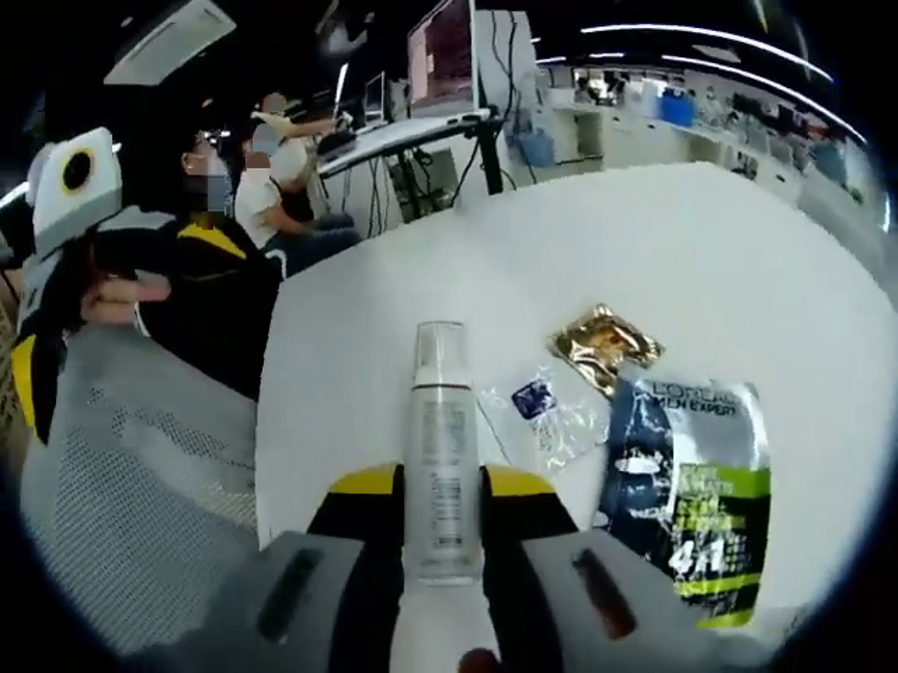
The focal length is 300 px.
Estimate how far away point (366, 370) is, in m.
0.218
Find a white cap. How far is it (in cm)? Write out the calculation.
Pixel: (441, 358)
Opposite edges: (417, 354), (466, 354)
Span in the image = 466 − 417 = 49 px
Real span ≈ 2.3 cm
Distance from the camera = focal length × real span / span in the image = 300 × 2.3 / 49 = 14.1 cm
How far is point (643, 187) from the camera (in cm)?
37.2
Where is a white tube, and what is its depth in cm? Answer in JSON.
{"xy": [444, 554], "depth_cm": 7.9}
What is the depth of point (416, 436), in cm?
11.2
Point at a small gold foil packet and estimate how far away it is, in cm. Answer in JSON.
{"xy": [599, 340], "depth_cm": 18.4}
